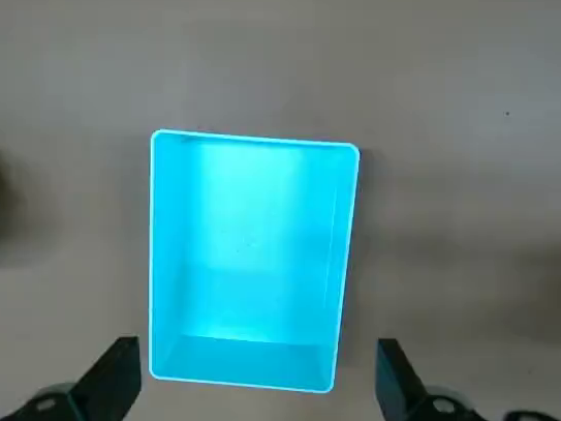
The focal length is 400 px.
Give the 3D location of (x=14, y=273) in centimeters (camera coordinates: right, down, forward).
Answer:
(-40.3, 9.6, 60.3)

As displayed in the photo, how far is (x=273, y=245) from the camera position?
1.915 ft

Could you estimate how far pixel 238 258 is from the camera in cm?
58.9

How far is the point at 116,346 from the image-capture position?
130 mm

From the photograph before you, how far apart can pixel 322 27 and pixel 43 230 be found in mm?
491

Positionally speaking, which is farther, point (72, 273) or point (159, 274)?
point (72, 273)

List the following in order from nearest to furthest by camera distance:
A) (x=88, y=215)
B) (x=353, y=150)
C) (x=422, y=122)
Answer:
(x=353, y=150)
(x=422, y=122)
(x=88, y=215)

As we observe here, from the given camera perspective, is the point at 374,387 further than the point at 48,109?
Yes

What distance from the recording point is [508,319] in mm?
593

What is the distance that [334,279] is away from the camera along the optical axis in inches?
21.15

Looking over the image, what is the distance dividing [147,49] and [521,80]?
1.648ft

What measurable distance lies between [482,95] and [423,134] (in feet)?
0.306

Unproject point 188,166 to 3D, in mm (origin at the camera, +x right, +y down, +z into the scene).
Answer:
(-129, -62, 564)

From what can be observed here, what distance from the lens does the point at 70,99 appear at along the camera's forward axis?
0.554 meters

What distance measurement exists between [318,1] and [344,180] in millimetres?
236

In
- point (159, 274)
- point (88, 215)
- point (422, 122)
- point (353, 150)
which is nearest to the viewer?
point (353, 150)

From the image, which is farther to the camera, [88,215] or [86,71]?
[88,215]

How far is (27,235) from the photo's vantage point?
59.1 centimetres

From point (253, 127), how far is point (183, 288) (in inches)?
10.00

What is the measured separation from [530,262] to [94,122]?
65.4 cm

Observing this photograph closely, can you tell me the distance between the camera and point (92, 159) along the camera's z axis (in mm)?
568

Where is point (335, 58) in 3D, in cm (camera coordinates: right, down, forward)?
(7.3, -20.2, 53.4)

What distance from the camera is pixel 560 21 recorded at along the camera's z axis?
20.34 inches
